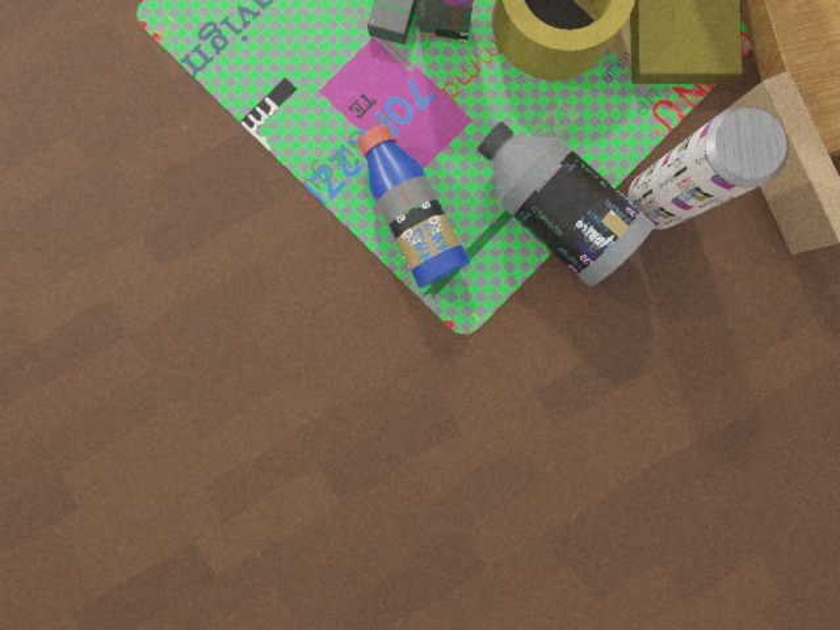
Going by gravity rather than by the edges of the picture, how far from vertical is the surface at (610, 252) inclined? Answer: Approx. 64 degrees
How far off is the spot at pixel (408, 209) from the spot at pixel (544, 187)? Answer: Approx. 10.4 centimeters
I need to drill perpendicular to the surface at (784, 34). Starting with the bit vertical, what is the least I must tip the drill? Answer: Approx. 1 degree
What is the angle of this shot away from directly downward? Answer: Approx. 3 degrees
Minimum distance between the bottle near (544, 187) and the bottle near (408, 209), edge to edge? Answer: Approx. 4.3 centimeters
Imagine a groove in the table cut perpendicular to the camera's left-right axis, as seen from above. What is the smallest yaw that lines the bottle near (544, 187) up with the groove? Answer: Approx. 47 degrees
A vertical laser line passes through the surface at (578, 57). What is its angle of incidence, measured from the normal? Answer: Approx. 90 degrees
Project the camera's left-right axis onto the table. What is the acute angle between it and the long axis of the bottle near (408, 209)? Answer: Approx. 63 degrees
